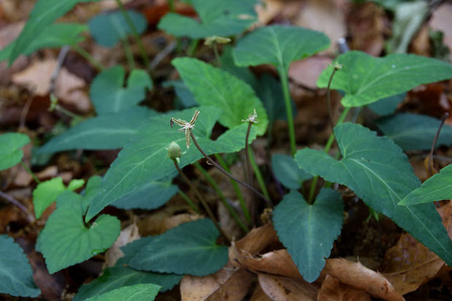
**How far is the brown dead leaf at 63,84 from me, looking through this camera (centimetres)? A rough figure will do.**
41cm from the camera.

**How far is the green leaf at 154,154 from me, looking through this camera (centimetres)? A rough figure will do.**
24cm from the camera.

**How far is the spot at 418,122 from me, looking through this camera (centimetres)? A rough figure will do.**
30cm from the camera.

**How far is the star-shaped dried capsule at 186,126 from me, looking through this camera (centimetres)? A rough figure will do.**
23cm from the camera.

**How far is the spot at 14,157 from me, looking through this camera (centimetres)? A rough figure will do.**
29cm from the camera.

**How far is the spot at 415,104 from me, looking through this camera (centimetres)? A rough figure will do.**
34cm from the camera.

